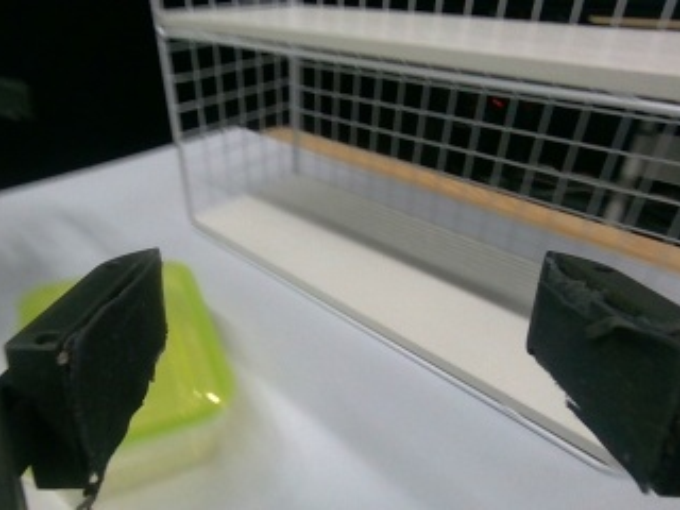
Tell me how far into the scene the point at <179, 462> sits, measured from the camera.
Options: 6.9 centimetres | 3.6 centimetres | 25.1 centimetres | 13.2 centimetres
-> 25.1 centimetres
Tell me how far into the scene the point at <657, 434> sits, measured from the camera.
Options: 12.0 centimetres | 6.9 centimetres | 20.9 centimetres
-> 6.9 centimetres
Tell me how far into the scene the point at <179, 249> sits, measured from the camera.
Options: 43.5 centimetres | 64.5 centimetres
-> 43.5 centimetres
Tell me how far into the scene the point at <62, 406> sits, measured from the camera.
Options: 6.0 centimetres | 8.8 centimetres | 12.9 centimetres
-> 6.0 centimetres
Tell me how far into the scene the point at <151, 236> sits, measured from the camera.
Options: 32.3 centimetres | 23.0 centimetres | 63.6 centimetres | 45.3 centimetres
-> 45.3 centimetres
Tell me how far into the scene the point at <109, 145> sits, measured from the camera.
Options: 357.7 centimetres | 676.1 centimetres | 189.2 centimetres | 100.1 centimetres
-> 100.1 centimetres
